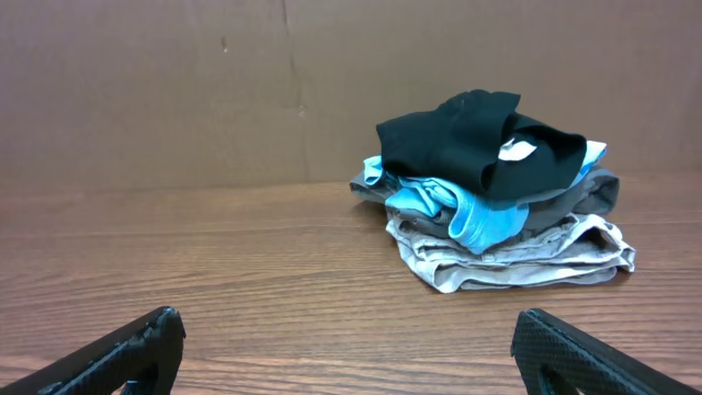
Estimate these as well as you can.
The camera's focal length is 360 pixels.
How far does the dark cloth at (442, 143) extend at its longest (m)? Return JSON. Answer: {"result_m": 0.208}
